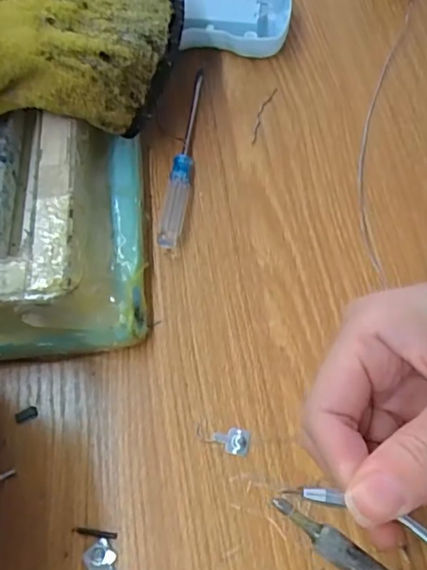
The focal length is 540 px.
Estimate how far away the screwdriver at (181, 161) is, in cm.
28.1
